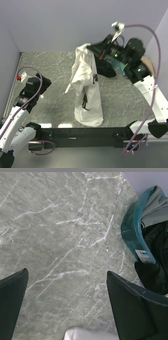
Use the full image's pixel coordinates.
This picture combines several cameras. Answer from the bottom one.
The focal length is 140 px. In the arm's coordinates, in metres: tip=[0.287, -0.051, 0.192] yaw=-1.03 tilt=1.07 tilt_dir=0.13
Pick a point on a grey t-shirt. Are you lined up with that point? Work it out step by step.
Grey t-shirt: pixel (157, 207)
Where the gripper would land, going straight down: (20, 267)
Gap right in the picture: about 0.372 m
Gap up in the picture: about 0.192 m
Picture right, in the arm's axes = (cos(yaw), sin(yaw)) = (cos(-1.03), sin(-1.03)) = (0.515, -0.857)
Picture up, in the arm's axes = (-sin(yaw), cos(yaw)) = (0.857, 0.515)
Move = gap right * picture right + gap up * picture up = 0.372 * (0.515, -0.857) + 0.192 * (0.857, 0.515) = (0.356, -0.220) m
New position = tip + move = (0.287, -0.051) + (0.356, -0.220) = (0.643, -0.271) m
Length of the move = sqrt(0.356^2 + (-0.220)^2) = 0.418 m
Lined up (within 0.02 m)? 0.418 >= 0.02, so no
